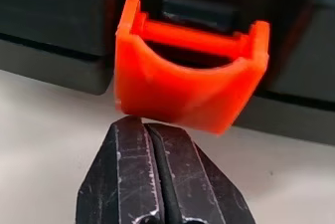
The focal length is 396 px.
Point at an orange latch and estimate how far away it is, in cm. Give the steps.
Position in the image: (192, 72)
Edge pixels: (116, 52), (259, 81)
Size in pixels = sqrt((259 - 116)^2 + (81 - 52)^2) = 146 px
Real size ≈ 2.7 cm
Distance from the camera = focal length * real size / size in pixels = 396 * 2.7 / 146 = 7.3 cm
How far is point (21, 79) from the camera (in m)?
0.129
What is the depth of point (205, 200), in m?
0.065
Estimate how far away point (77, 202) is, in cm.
7.0
